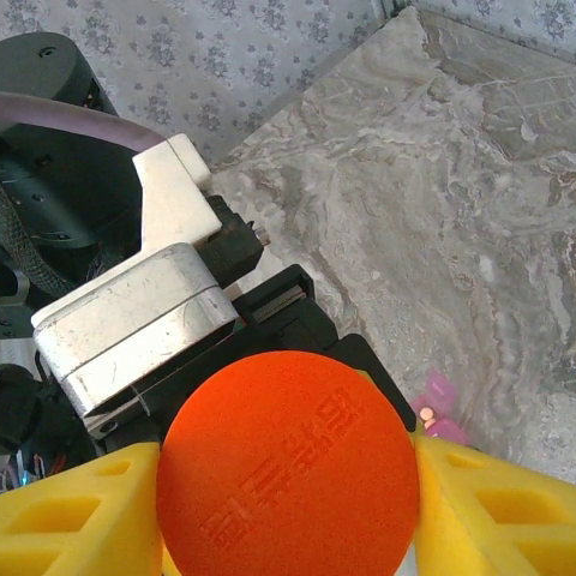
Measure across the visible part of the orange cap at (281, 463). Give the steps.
Physical size ≈ 4.6 cm
Edge pixels: (159, 463), (417, 463)
Size in pixels = 417 − 159 = 258 px
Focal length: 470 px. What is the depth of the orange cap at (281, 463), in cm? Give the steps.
Distance = focal length × physical size / size in pixels = 470 × 4.6 / 258 = 8.4 cm
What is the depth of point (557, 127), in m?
0.513
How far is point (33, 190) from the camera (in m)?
0.163
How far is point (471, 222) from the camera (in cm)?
50.1
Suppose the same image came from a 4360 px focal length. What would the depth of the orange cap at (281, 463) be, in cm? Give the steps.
Distance = focal length × physical size / size in pixels = 4360 × 4.6 / 258 = 77.7 cm
